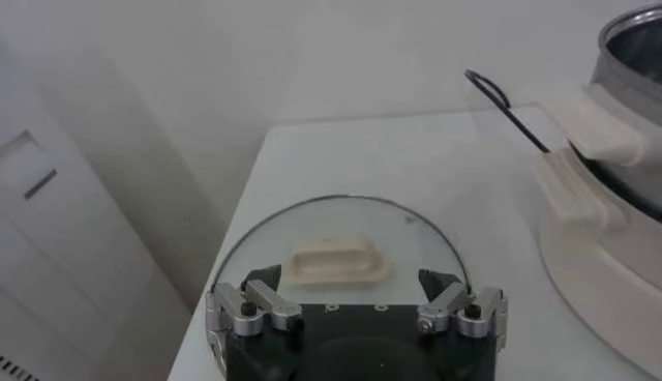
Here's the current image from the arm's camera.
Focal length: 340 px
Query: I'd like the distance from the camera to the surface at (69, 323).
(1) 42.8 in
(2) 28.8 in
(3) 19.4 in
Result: 3
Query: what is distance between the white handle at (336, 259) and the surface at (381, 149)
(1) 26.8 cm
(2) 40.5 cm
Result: 1
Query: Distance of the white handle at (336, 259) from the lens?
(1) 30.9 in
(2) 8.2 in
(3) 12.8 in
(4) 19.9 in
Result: 3
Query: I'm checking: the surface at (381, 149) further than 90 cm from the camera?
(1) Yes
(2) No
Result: 2
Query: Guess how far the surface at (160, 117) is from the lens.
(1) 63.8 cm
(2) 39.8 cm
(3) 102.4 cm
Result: 1
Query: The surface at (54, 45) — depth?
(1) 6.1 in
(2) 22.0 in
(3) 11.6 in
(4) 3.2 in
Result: 2
